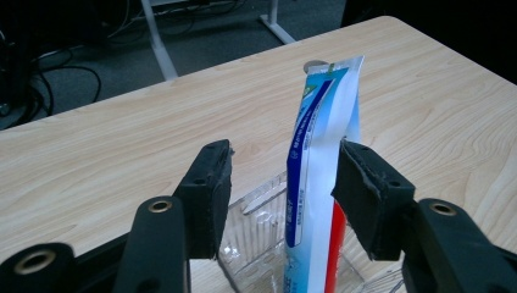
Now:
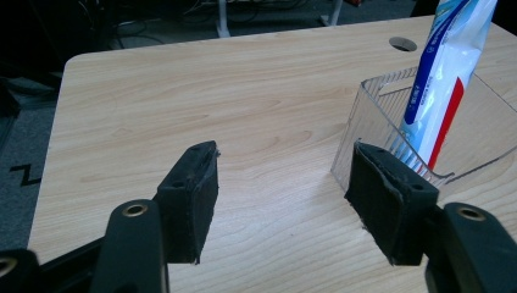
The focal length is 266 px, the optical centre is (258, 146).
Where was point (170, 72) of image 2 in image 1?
[31, 165]
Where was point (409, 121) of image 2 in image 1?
[290, 243]
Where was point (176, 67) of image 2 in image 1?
[40, 156]
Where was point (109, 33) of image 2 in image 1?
[26, 70]
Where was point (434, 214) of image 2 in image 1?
on the gripper
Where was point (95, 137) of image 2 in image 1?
out of view
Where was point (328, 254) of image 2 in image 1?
out of view
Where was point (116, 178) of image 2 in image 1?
out of view
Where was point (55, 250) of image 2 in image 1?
out of view
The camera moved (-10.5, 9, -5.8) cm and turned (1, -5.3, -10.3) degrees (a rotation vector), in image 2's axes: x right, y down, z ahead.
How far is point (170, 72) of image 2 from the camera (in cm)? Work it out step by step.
Same point in image 1: (31, 165)
Lens distortion: small
With the camera's turn undone = (31, 165) rotated by (-1, 5.3, 10.3) degrees = (70, 132)
Parallax in x = 70 − 170 = -100 px
Pixels from centre = 70 − 258 = -188 px
Depth = (focal length × move right − pixels from centre × move ahead) ÷ parallax = (266 × (-10.5) − (-188) × (-5.8)) ÷ (-100) = (-2793 − 1090.4) ÷ (-100) = -3883.4 ÷ (-100) = 38.8 cm
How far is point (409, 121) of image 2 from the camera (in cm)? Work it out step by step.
Same point in image 1: (290, 243)
Lens distortion: small
With the camera's turn undone = (290, 243) rotated by (-1, 5.3, 10.3) degrees = (297, 256)
Parallax in y = 256 − 121 = 135 px
Pixels from centre = 256 − 146 = 110 px
Depth = (focal length × move down − pixels from centre × move ahead) ÷ parallax = (266 × 9 − 110 × (-5.8)) ÷ 135 = (2394 − (-638)) ÷ 135 = 3032 ÷ 135 = 22.5 cm
